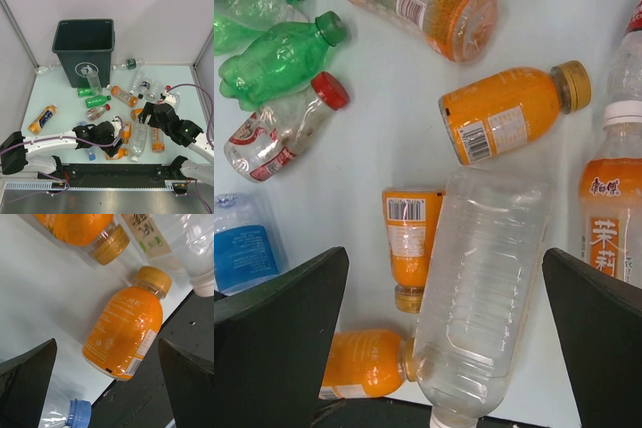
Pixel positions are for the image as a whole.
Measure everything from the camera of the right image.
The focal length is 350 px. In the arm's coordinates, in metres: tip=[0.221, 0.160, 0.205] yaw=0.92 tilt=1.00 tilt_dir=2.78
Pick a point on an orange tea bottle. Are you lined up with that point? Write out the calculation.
Orange tea bottle: at (623, 224)
Where the gripper would land if it went straight down: (510, 247)
Gap right in the image ~ 0.076 m
Gap up in the image ~ 0.015 m
Image right, in the arm's axes = (cos(yaw), sin(yaw)) = (cos(0.92), sin(0.92)) = (0.606, 0.796)
Image up, in the arm's axes = (-sin(yaw), cos(yaw)) = (-0.796, 0.606)
Move = gap right * image right + gap up * image up = 0.076 * (0.606, 0.796) + 0.015 * (-0.796, 0.606) = (0.034, 0.070) m
Goal = tip + move = (0.221, 0.160) + (0.034, 0.070) = (0.255, 0.230) m
Length of the move = sqrt(0.034**2 + 0.070**2) = 0.078 m
Lined up (within 0.02 m)? 0.078 >= 0.02, so no
